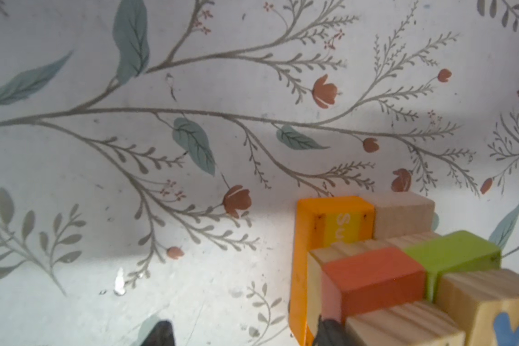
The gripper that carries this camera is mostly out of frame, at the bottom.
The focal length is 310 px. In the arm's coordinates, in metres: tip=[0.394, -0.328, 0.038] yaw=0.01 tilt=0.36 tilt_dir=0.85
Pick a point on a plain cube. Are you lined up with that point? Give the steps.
Plain cube: pixel (407, 342)
Where the gripper would land: (225, 275)
Gap right in the image ≈ 0.039 m
Gap up in the image ≈ 0.008 m, ignoring height (the point only appears below the landing spot because of the viewpoint)
Image right, in the arm's axes = (cos(yaw), sin(yaw)) = (cos(0.01), sin(0.01)) = (1.000, 0.010)
Image up, in the arm's axes = (-sin(yaw), cos(yaw)) = (-0.010, 1.000)
Move = gap right · image right + gap up · image up = 0.039 · (1.000, 0.010) + 0.008 · (-0.010, 1.000) = (0.039, 0.008) m
New position = tip + move = (0.394, -0.328) + (0.039, 0.008) = (0.433, -0.320) m
Distance to move = √(0.039² + 0.008²) = 0.040 m
Lined up (within 0.02 m)? 0.040 ≥ 0.02, so no
